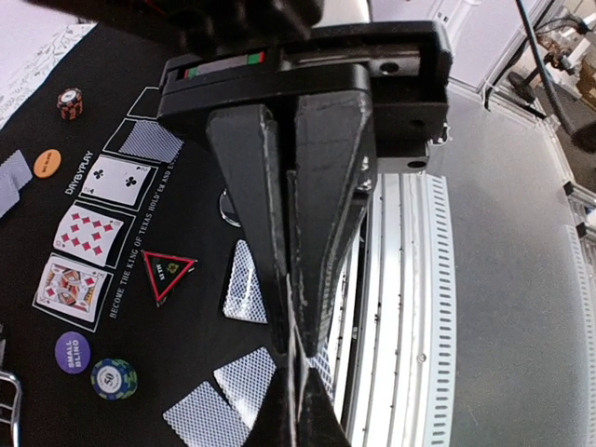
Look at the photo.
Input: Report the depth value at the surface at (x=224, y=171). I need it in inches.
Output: approx. 3.6 in
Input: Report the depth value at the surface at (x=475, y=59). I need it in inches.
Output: approx. 22.7 in
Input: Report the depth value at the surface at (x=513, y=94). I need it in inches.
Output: approx. 27.2 in
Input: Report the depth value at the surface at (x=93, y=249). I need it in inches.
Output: approx. 12.6 in
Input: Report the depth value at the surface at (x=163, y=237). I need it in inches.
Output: approx. 13.7 in
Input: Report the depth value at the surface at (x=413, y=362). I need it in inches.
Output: approx. 12.9 in
